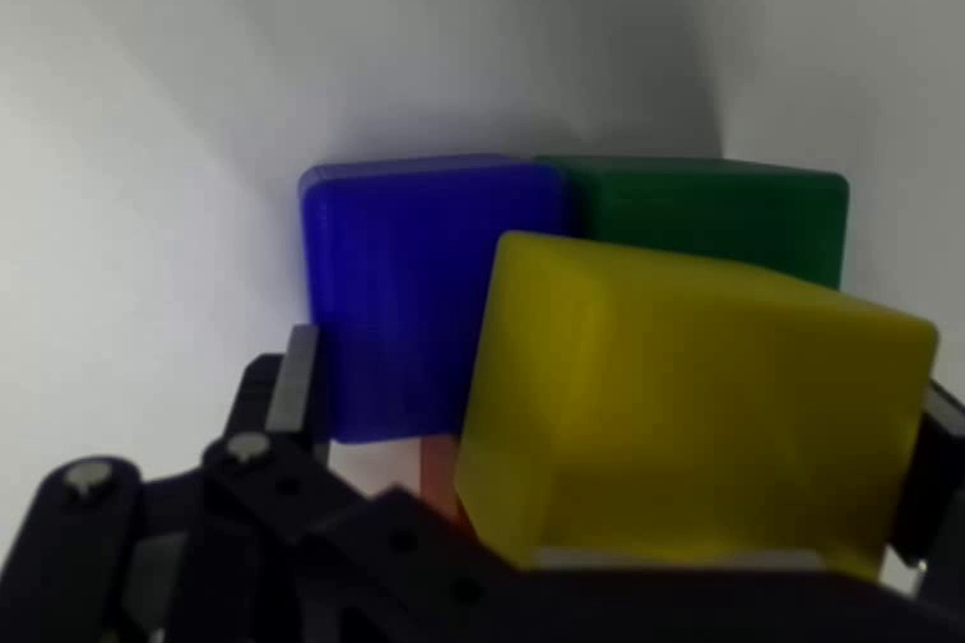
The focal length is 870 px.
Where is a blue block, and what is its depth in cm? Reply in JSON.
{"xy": [404, 220], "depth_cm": 15.6}
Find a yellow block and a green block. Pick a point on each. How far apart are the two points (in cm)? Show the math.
Yellow block: pixel (699, 388), depth ≈ 11.3 cm
Green block: pixel (733, 209), depth ≈ 16.3 cm
Difference across the image ≈ 3.5 cm
Depth difference = 16.3 - 11.3 = 5.0 cm
Straight-line distance = sqrt(difference across the image^2 + depth difference^2) = sqrt(3.5^2 + 5.0^2) = 6.1 cm
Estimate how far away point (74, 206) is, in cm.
19.8
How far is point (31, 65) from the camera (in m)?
0.192
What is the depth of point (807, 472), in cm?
11.6
